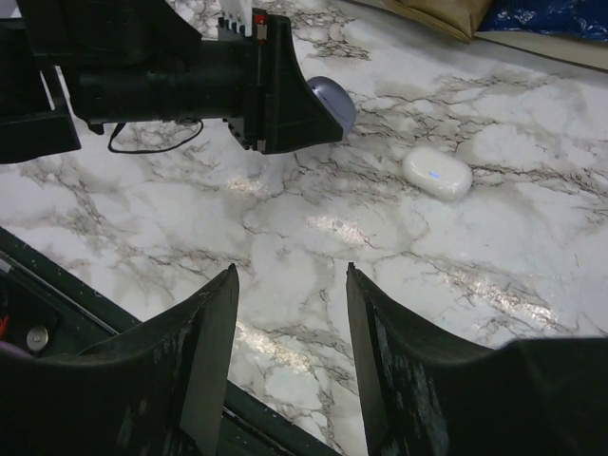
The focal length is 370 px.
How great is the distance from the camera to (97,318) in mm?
433

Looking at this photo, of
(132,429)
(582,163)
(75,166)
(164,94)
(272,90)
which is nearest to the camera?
(132,429)

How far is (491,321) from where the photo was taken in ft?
1.103

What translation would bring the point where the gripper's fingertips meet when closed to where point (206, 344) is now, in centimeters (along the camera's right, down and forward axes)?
(-2.2, 1.2, -4.6)

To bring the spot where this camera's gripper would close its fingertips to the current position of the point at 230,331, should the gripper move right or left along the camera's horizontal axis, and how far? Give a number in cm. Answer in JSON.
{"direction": "left", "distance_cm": 2.2}

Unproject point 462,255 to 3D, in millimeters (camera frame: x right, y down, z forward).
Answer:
(148, 24, 353)

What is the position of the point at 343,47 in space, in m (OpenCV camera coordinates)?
(0.042, -0.208, 0.423)

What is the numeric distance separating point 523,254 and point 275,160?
26.7 cm

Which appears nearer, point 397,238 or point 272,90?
point 272,90

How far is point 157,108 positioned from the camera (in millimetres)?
253

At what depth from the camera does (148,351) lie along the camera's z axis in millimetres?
73

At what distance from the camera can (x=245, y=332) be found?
1.271ft

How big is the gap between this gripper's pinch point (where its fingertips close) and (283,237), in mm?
249

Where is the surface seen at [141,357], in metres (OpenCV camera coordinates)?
(-0.030, 0.023, 0.067)

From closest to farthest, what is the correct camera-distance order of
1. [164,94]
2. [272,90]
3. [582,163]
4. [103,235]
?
1. [164,94]
2. [272,90]
3. [582,163]
4. [103,235]

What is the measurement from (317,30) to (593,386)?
47.3 cm

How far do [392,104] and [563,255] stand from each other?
0.722ft

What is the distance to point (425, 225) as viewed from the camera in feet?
1.200

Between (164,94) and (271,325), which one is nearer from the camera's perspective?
(164,94)

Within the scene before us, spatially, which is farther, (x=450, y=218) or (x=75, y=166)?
(x=75, y=166)

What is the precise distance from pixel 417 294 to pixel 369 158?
5.81 inches

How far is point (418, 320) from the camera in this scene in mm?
94

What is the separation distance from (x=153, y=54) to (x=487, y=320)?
0.340 meters

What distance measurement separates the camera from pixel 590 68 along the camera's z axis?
14.06 inches

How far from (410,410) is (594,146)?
393 mm

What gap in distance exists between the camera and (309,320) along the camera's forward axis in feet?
1.229

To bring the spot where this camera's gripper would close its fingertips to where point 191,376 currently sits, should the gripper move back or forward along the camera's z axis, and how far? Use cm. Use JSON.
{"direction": "back", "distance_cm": 5.9}
